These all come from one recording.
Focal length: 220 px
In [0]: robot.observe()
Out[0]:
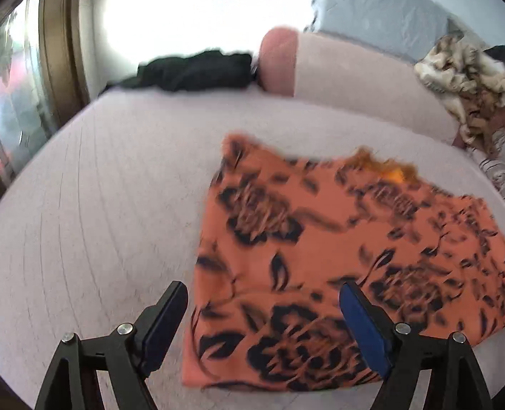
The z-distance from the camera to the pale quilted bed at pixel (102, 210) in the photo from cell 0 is 217 mm.
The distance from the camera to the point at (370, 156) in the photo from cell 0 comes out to 301 mm.
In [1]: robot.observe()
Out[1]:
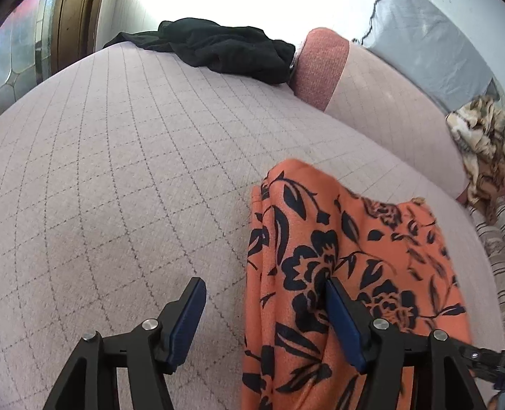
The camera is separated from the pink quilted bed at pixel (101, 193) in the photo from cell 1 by 155 mm.
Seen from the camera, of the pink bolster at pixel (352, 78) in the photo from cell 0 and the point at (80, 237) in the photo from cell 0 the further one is the pink bolster at pixel (352, 78) in the photo from cell 0.
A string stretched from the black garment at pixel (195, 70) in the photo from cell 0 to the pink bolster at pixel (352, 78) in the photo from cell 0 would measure 424 mm.
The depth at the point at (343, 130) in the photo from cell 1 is 440 mm.
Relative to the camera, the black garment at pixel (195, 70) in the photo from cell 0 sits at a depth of 455 mm.
